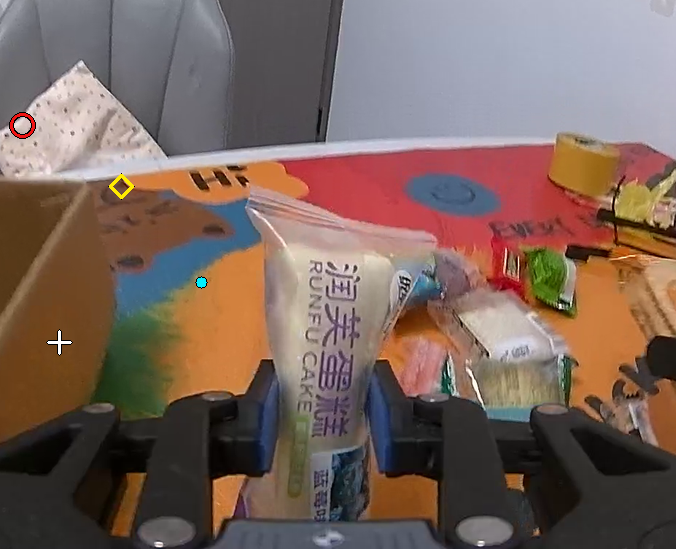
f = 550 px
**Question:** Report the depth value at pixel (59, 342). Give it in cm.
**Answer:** That's 19.6 cm.

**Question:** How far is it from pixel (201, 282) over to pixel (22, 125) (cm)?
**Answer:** They're about 68.2 cm apart.

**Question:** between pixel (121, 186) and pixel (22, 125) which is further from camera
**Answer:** I think pixel (22, 125).

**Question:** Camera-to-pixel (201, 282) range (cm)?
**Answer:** Looks like 35.2 cm.

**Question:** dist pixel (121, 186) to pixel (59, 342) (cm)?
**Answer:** 28.7 cm

